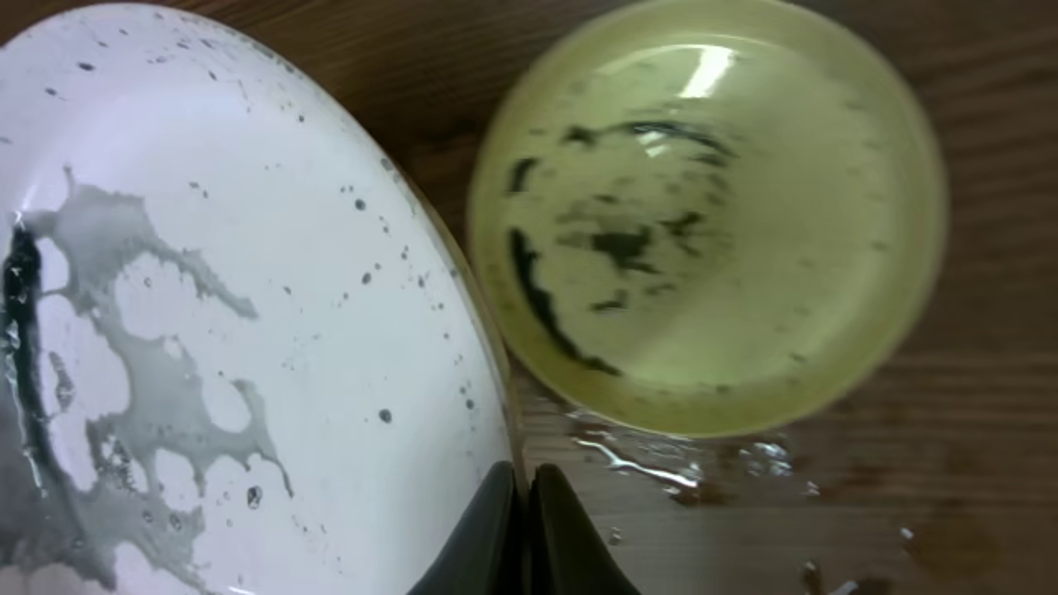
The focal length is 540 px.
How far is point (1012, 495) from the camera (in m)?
0.234
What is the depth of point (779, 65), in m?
0.208
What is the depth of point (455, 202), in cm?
26.8
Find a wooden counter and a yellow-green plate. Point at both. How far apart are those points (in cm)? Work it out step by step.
Wooden counter: pixel (976, 495), depth ~ 23.9 cm
Yellow-green plate: pixel (711, 215), depth ~ 23.0 cm
Difference across the image ~ 17.5 cm
Depth difference = 23.9 - 23.0 = 0.9 cm
Total distance = sqrt(difference across the image**2 + depth difference**2) = sqrt(17.5**2 + 0.9**2) = 17.5 cm
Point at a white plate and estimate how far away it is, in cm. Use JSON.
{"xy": [217, 331], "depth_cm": 12.4}
